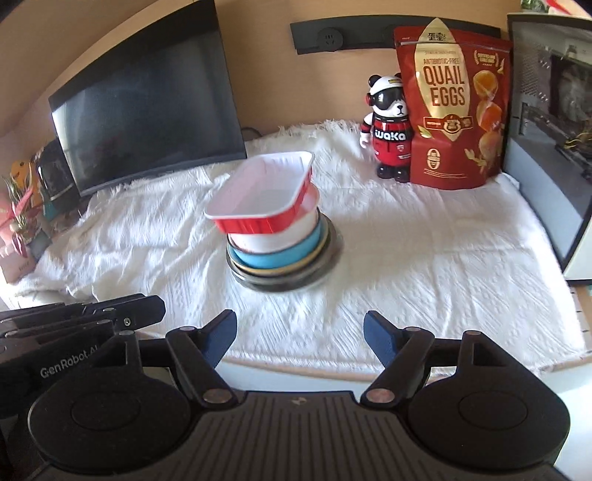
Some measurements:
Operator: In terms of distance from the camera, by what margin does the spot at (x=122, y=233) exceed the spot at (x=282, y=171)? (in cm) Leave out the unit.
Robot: 18.9
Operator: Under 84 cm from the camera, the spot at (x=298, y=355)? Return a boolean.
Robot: true
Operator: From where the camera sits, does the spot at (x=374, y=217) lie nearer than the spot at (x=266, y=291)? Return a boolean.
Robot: false
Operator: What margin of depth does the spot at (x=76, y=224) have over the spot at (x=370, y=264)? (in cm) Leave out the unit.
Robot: 30.6
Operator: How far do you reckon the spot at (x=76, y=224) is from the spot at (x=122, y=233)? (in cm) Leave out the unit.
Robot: 35.4
